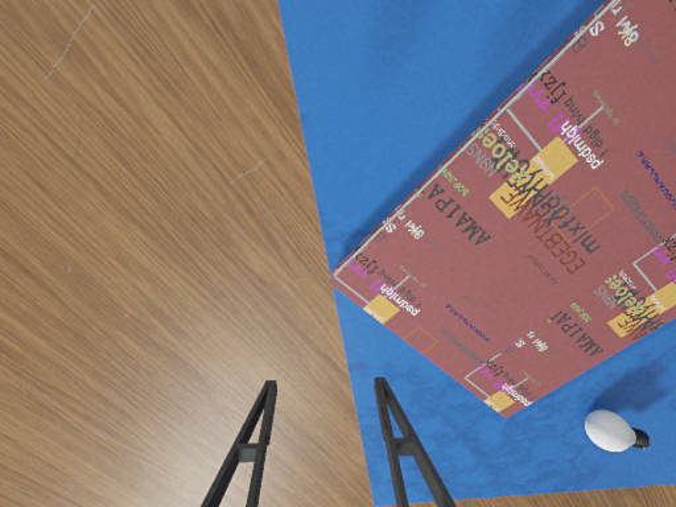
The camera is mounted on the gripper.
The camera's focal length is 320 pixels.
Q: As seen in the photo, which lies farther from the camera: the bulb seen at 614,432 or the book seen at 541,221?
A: the bulb
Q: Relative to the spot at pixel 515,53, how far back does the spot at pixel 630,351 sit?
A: about 2.6 in
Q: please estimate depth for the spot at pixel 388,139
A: about 5.7 in
